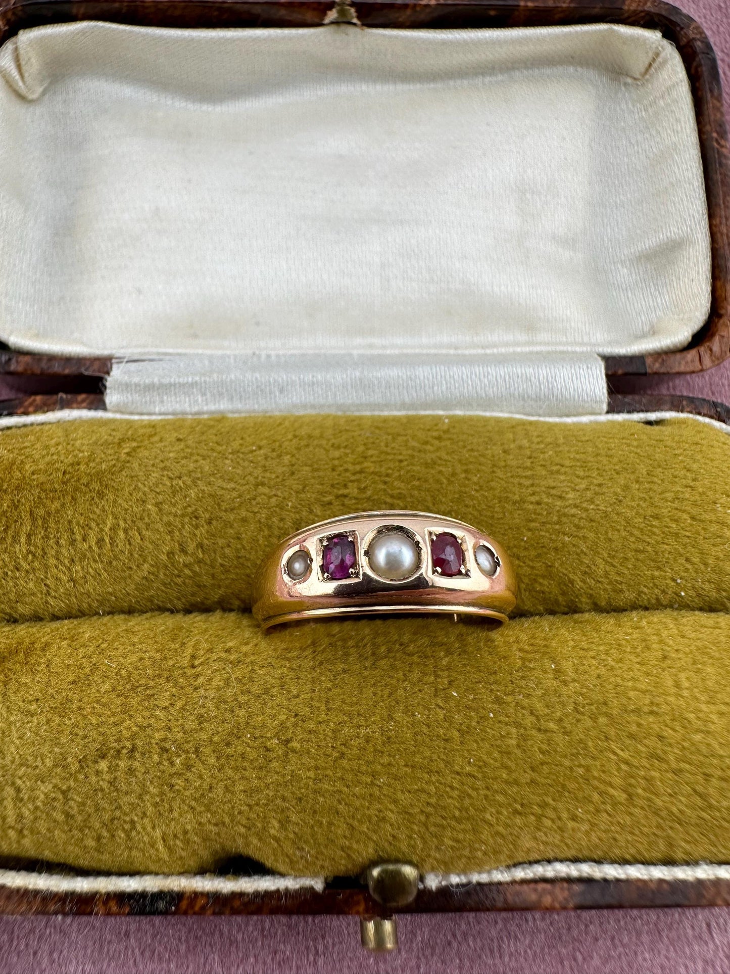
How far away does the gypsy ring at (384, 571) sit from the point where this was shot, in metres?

0.070

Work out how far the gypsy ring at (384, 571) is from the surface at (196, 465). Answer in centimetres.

2.9

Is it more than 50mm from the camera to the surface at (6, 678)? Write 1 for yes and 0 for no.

1

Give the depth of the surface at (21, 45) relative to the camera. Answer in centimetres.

9.8

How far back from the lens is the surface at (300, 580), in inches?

2.9

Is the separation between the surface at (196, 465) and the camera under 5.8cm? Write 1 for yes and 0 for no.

0

